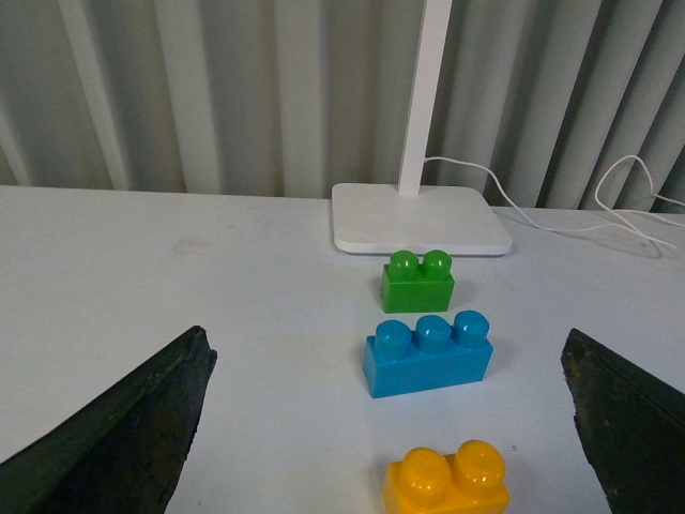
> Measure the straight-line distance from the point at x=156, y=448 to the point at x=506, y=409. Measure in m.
0.31
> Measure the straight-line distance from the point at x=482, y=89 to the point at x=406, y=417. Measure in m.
0.47
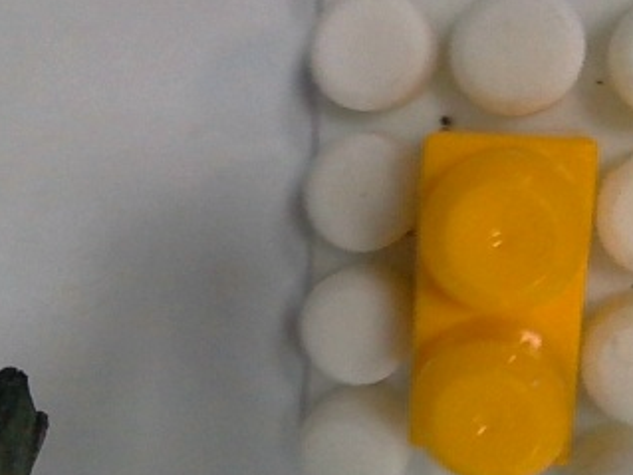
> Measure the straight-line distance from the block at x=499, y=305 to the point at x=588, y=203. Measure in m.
0.03
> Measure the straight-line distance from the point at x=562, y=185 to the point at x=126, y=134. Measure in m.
0.12
